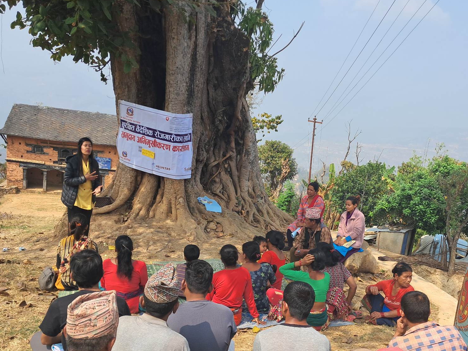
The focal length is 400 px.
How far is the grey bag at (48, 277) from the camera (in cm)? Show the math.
Edges: (47, 266), (47, 291)
Real span ≈ 35.1 cm
Span in pixels = 291 - 266 = 25 px
Depth = focal length × real span / span in pixels = 400 × 35.1 / 25 = 561.6 cm
